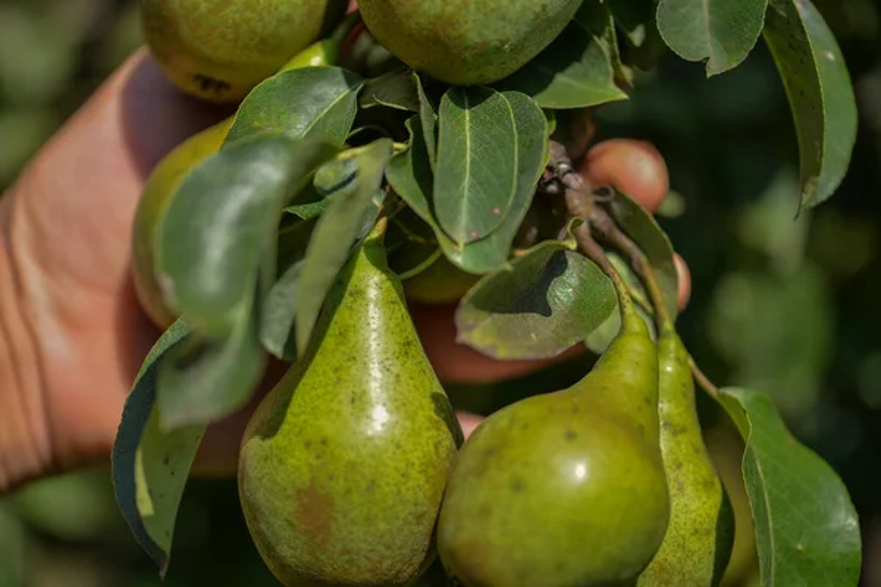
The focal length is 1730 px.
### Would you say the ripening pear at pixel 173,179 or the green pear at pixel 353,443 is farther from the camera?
The ripening pear, by depth.

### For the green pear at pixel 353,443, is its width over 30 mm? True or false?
True

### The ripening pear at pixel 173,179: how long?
Probably 104 mm.

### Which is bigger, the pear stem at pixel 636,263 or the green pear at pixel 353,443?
In real life, the green pear.

